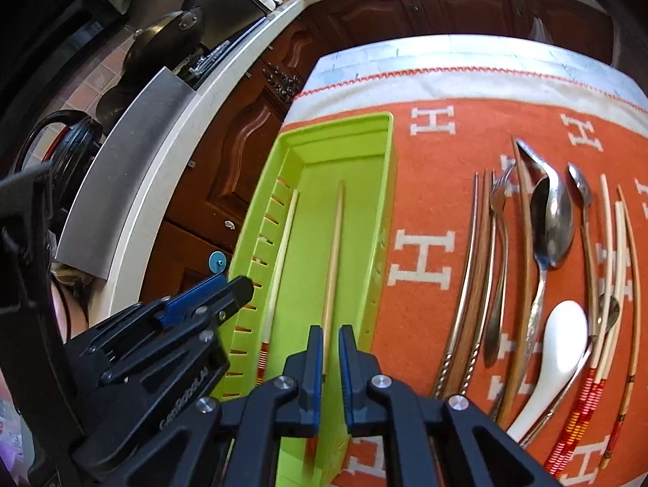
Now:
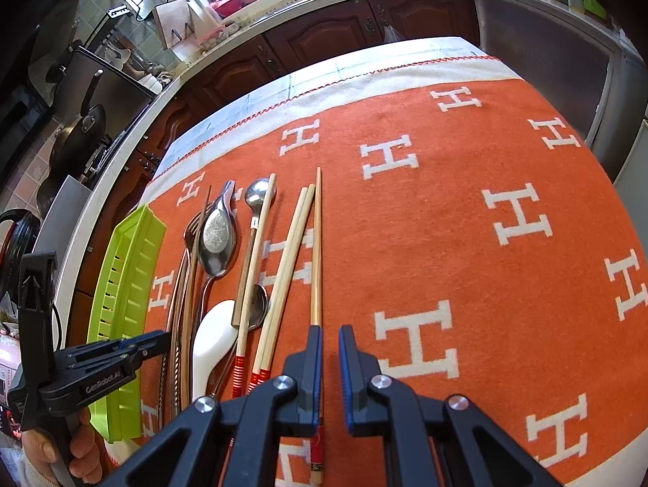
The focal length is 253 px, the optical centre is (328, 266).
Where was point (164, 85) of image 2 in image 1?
[277, 4]
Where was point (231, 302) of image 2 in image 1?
[577, 305]
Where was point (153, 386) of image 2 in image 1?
hidden
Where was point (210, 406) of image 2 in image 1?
on the gripper
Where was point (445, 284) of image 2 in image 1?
out of view
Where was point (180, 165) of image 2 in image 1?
[377, 83]
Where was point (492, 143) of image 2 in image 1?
out of view
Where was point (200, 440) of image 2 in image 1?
on the gripper
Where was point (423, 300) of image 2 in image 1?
out of view
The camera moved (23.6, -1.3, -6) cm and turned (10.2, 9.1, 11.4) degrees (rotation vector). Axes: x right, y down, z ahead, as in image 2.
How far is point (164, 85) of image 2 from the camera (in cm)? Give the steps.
Match in image 1: (277, 4)
Lens distortion: too large to triangulate
Estimated depth ≈ 65.5 cm
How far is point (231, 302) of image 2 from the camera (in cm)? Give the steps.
Match in image 1: (577, 305)
Lens distortion: too large to triangulate
Estimated depth ≈ 19.0 cm
